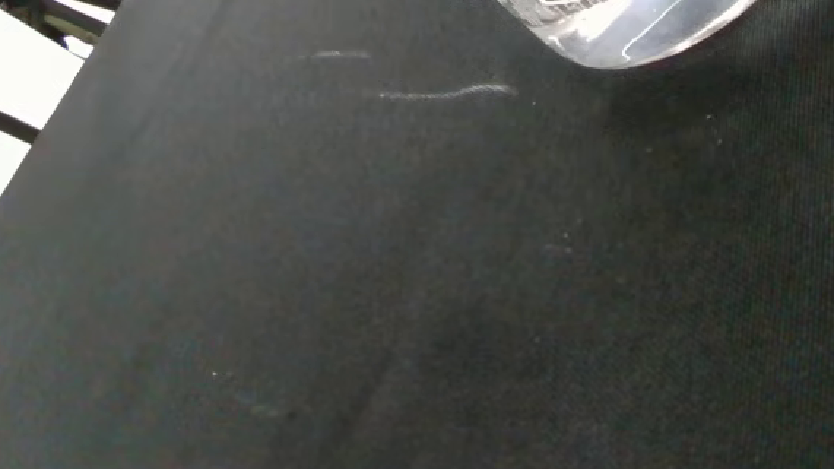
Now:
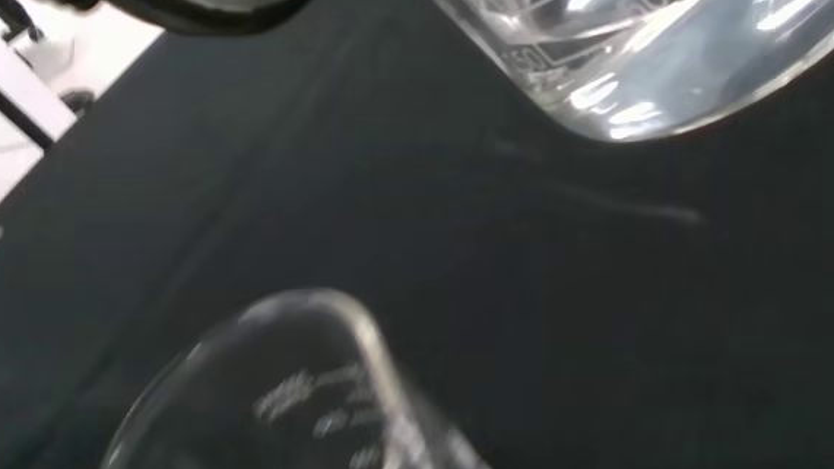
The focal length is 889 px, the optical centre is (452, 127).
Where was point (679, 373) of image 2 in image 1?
[451, 346]
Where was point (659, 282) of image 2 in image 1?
[448, 201]
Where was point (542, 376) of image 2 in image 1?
[305, 382]
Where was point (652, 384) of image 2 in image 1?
[417, 373]
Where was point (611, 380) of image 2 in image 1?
[374, 374]
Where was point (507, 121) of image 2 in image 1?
[337, 20]
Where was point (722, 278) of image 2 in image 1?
[519, 173]
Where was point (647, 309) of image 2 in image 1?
[429, 247]
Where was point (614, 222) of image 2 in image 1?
[414, 124]
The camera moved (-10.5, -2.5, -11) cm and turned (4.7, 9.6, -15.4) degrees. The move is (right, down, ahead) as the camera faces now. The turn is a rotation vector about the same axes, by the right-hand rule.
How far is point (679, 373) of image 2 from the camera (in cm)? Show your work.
In image 1: (451, 346)
Lens distortion: small
Corrected for the turn = (451, 346) rotated by (-4.7, -9.6, 15.4) degrees = (229, 401)
Disparity in x = 229 − 679 = -450 px
Pixels from centre = 229 − 452 = -223 px
Depth = (focal length × move right − pixels from centre × move ahead) ÷ disparity = (889 × (-10.5) − (-223) × (-11)) ÷ (-450) = (-9334.5 − 2453) ÷ (-450) = -11787.5 ÷ (-450) = 26.2 cm
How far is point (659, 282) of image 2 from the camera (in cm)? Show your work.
In image 1: (448, 201)
Lens distortion: small
Corrected for the turn = (448, 201) rotated by (-4.7, -9.6, 15.4) degrees = (268, 252)
Disparity in x = 268 − 659 = -391 px
Pixels from centre = 268 − 452 = -184 px
Depth = (focal length × move right − pixels from centre × move ahead) ÷ disparity = (889 × (-10.5) − (-184) × (-11)) ÷ (-391) = (-9334.5 − 2024) ÷ (-391) = -11358.5 ÷ (-391) = 29.0 cm
